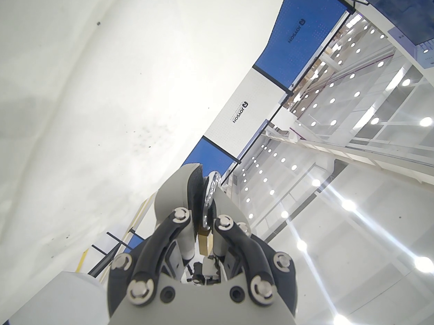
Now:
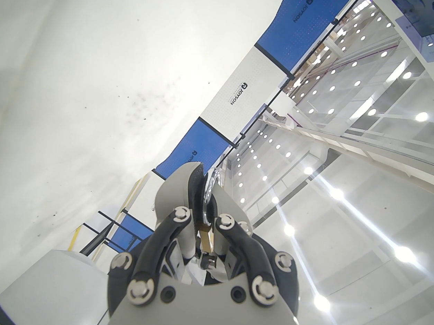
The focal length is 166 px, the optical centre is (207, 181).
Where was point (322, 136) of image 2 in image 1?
[327, 148]
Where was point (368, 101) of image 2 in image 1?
[369, 110]
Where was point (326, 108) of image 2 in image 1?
[328, 120]
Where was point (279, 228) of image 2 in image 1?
[290, 243]
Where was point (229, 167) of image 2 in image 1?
[235, 182]
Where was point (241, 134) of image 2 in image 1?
[245, 150]
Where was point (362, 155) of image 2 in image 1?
[369, 164]
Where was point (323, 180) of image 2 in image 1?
[332, 191]
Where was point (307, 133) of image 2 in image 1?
[311, 145]
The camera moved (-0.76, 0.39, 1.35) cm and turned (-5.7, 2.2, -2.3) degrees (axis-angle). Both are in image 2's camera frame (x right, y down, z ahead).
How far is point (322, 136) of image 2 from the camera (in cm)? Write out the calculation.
Match in image 1: (327, 148)
Lens distortion: small
Corrected for the turn = (327, 148) rotated by (5.7, -2.2, 2.3) degrees = (322, 136)
Shift in x = 322 - 322 = 0 px, too small to triangulate
Estimated depth: about 845.5 cm
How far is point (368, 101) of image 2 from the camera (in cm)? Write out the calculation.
Match in image 1: (369, 110)
Lens distortion: too large to triangulate
Estimated depth: about 733.2 cm
